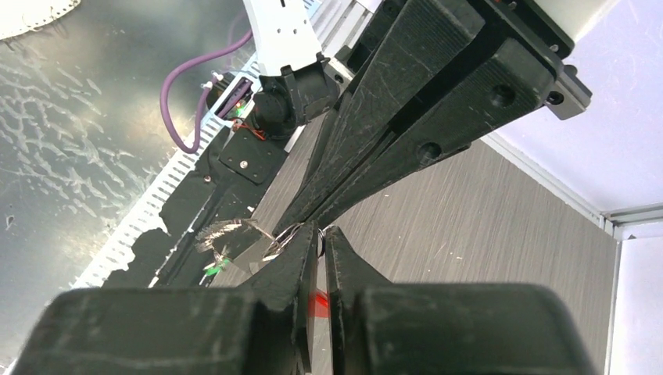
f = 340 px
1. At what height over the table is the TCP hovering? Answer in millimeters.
321
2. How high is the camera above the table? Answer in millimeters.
461
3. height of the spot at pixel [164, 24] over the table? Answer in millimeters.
0
